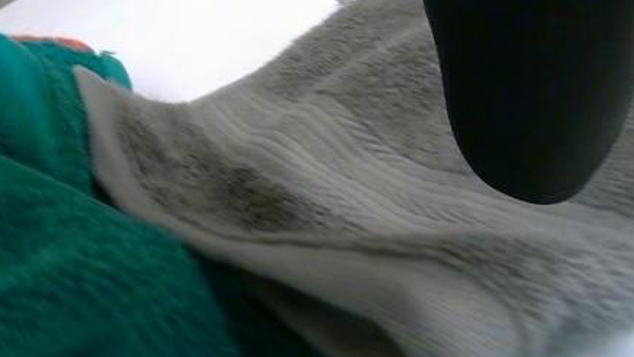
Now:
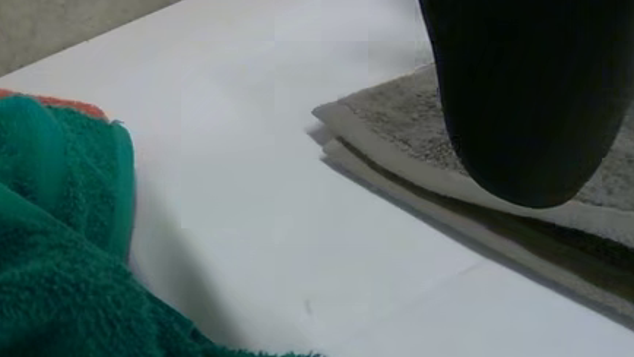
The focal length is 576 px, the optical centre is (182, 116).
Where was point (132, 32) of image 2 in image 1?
out of view
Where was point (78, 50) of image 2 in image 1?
out of view
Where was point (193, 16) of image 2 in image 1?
out of view
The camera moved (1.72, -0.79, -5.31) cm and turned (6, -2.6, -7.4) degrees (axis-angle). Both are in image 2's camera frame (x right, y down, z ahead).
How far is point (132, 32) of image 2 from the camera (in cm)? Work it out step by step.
Same point in image 1: out of view, so can't triangulate
Depth: about 67.3 cm
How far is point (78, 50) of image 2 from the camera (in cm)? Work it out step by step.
Same point in image 1: out of view, so can't triangulate
Depth: about 67.6 cm
